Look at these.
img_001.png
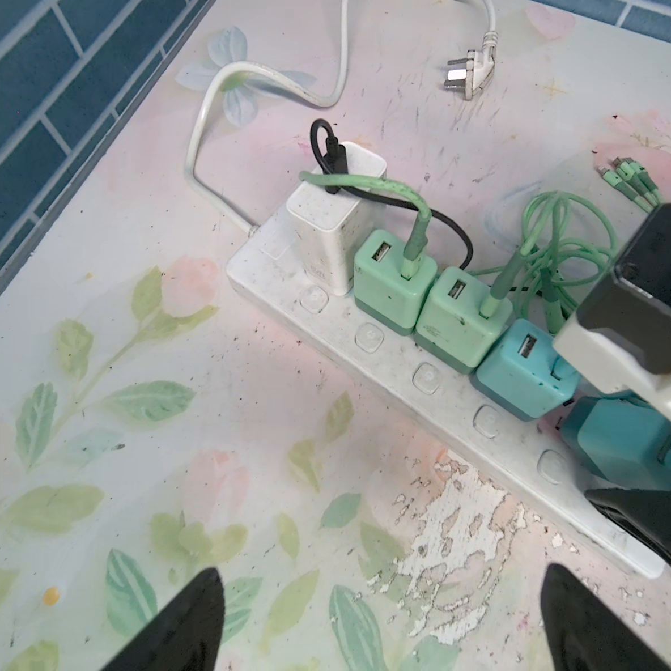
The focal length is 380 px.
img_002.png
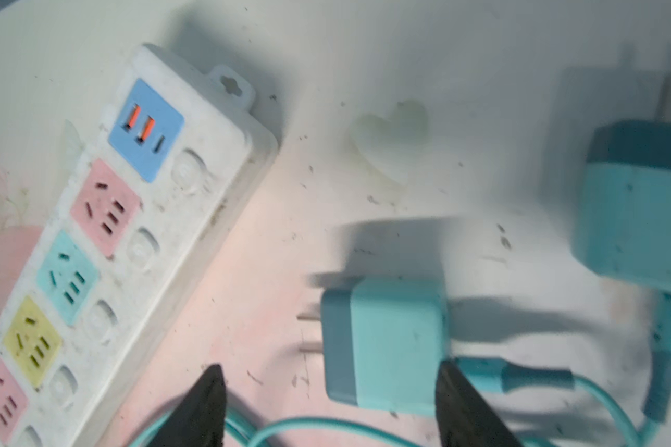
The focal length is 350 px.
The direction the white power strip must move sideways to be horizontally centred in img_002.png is right.
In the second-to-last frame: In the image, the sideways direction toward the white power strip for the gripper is right.
